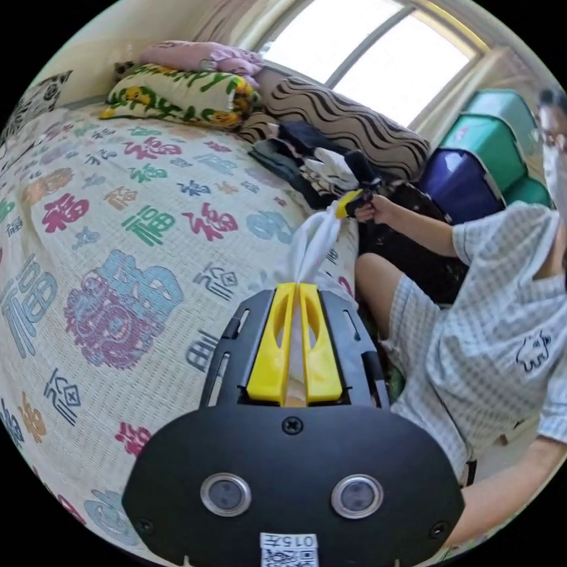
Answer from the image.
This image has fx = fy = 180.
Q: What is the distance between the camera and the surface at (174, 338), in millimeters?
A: 239
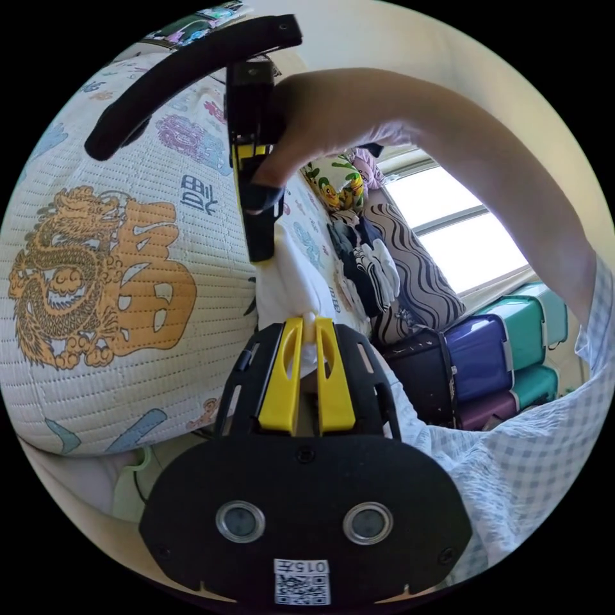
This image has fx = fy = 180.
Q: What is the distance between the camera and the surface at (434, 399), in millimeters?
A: 713
